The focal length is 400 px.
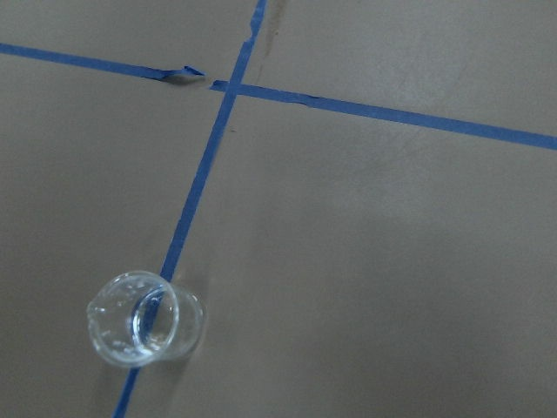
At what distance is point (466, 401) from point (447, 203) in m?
0.126

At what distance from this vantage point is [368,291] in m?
0.269

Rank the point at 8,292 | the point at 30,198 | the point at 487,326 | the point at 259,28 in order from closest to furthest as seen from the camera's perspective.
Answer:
the point at 487,326, the point at 8,292, the point at 30,198, the point at 259,28

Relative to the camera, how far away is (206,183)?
0.304 metres

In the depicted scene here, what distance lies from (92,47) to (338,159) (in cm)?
24.1

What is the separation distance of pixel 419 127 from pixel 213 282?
0.188 metres

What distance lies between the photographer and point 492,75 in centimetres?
30.8

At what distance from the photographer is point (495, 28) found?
1.051 feet

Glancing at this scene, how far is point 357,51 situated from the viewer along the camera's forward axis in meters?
0.326

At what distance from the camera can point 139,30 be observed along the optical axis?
355 mm

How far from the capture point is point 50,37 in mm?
363

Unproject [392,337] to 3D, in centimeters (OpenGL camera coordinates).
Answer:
(7.2, -8.3, -25.9)

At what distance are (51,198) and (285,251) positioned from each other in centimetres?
18.7

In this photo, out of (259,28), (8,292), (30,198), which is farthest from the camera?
(259,28)

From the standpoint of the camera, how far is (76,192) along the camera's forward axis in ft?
1.024

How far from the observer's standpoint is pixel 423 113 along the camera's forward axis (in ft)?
0.997

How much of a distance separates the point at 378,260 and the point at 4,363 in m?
0.267

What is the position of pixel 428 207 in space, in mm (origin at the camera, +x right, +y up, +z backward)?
(104, 0, -282)

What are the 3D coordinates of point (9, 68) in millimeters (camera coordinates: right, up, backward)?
(-241, 124, -357)

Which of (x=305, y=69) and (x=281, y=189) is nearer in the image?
(x=281, y=189)

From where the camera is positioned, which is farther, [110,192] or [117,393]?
[110,192]

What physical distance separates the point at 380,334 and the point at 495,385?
0.240ft

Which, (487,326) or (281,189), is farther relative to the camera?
(281,189)
